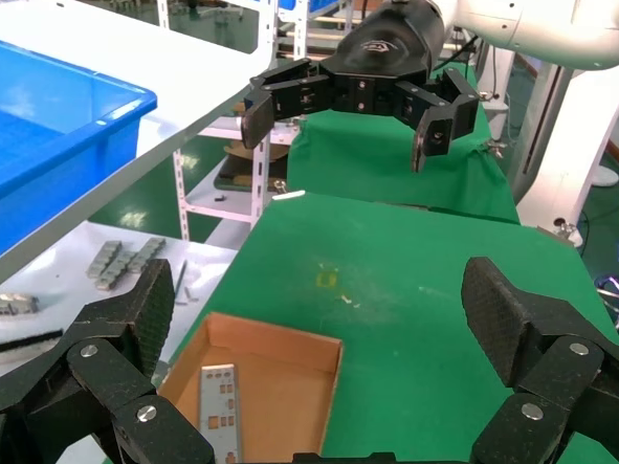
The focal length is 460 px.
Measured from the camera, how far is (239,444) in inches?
19.15

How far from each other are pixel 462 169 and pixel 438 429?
40.52 inches

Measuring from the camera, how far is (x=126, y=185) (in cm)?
42.6

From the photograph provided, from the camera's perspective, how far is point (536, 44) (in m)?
0.56

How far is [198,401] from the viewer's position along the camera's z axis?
528 mm

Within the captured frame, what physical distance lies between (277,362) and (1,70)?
0.45 m

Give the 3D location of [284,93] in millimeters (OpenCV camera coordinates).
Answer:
(-17, -93, 307)

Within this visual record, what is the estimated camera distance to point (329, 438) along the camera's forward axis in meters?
0.51

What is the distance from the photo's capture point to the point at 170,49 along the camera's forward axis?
29.44 inches

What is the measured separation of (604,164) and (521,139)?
6.631 feet

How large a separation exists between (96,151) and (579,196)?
197.3 cm

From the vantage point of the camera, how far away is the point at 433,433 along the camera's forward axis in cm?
53.3

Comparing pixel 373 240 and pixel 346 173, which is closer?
pixel 373 240

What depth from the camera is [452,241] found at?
0.88 m

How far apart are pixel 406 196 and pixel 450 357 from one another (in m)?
0.92

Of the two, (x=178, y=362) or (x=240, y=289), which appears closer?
(x=178, y=362)

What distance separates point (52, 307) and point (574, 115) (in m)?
1.82

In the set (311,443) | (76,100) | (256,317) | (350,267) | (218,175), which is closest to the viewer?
(76,100)

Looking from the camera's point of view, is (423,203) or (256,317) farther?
(423,203)

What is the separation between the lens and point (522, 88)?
4.97 m

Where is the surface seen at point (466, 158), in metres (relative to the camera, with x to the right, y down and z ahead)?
(0.469, -0.220, 1.399)

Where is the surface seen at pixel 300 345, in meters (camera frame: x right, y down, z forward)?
(-0.013, 0.144, 0.575)

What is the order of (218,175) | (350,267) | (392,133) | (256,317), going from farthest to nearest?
(218,175) > (392,133) > (350,267) > (256,317)
